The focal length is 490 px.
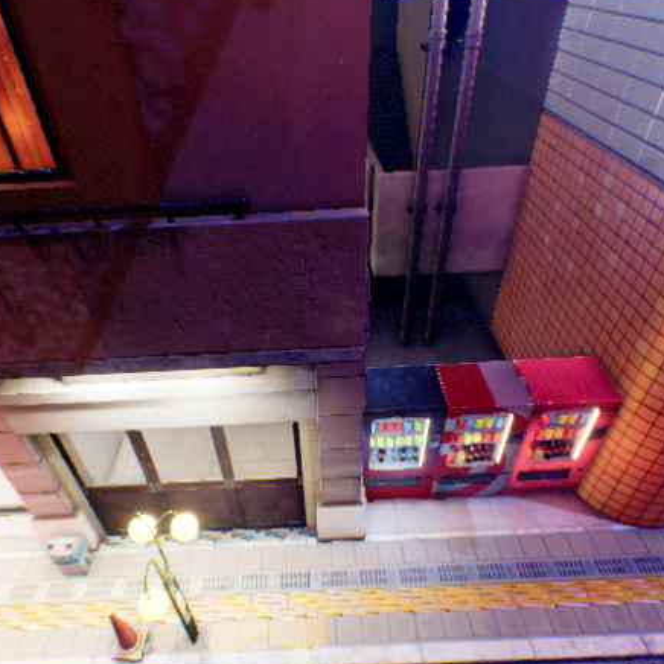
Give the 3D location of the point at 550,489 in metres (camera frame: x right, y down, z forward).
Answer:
(3.39, 2.49, 7.65)

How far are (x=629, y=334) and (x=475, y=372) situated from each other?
190 centimetres

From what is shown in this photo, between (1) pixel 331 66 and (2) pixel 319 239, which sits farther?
(2) pixel 319 239

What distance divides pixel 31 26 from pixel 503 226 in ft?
27.1

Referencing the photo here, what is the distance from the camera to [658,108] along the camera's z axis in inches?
232

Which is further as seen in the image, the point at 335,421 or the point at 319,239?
the point at 335,421

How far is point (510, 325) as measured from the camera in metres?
10.0

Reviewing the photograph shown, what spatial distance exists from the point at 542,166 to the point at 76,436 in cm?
862

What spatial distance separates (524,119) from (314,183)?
7.57 m

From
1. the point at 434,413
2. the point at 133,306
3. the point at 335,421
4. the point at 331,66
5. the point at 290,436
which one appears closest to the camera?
the point at 331,66

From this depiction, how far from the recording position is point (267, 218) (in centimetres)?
320

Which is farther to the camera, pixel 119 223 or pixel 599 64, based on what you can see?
pixel 599 64

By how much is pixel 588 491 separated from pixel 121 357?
7057mm

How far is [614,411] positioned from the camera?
262 inches

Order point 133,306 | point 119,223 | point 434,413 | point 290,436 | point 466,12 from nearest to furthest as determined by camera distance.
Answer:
point 119,223, point 133,306, point 434,413, point 290,436, point 466,12

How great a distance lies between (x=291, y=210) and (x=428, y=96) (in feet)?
18.8

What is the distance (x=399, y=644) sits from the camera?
19.4 feet

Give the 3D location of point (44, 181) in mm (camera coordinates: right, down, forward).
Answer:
(-2580, -1327, 4340)

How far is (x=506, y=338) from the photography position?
10271mm

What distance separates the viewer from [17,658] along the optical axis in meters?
5.72

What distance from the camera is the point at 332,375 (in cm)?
520

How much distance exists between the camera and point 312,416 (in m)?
5.50

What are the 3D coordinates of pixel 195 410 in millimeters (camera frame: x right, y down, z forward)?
(-1539, 894, 5330)
